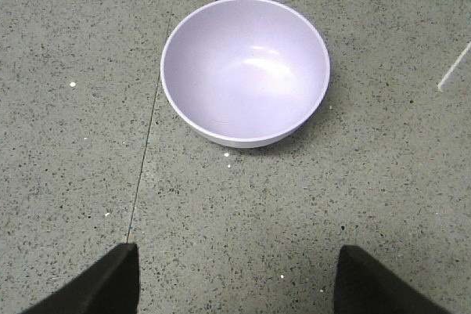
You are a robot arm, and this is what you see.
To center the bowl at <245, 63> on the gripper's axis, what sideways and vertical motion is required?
Shift 0.7 cm to the right and 4.0 cm up.
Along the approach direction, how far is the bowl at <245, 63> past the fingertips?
About 27.0 cm, forward only.
